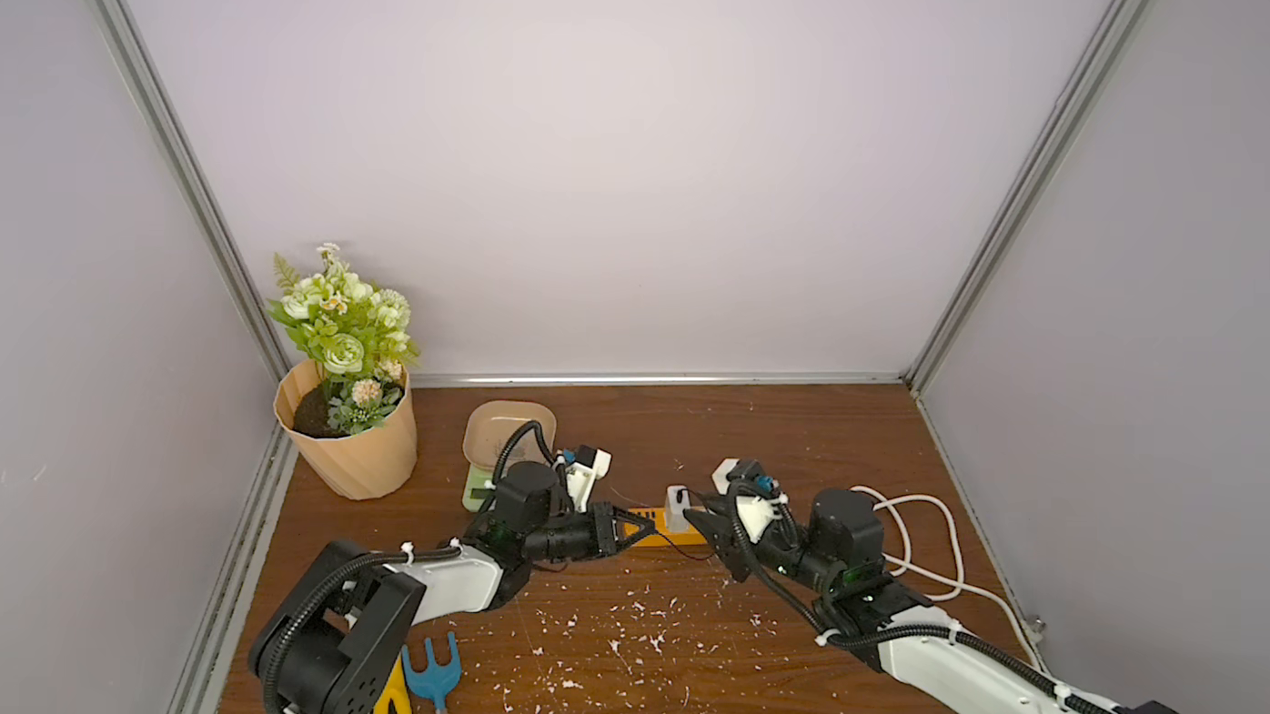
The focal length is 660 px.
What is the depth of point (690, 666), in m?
0.893
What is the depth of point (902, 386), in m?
1.240
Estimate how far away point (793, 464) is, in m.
1.122
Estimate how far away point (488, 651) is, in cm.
90.8
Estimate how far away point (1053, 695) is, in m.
0.478
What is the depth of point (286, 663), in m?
0.501
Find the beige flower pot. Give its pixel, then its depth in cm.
(357, 430), 92.1 cm
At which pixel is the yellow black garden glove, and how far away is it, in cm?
(397, 699), 84.7 cm
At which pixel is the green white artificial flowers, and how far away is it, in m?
(356, 336), 0.920 m
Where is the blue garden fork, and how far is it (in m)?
(433, 678), 0.870 m
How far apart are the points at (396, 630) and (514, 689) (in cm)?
41.0
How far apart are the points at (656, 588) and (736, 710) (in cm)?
19.4
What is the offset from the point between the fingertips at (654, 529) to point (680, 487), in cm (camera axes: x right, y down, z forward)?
5.0, -4.9, 9.6
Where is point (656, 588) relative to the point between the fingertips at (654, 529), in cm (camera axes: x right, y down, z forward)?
1.6, 10.0, 9.9
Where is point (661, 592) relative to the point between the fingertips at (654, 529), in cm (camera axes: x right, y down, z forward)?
2.4, 10.5, 9.8
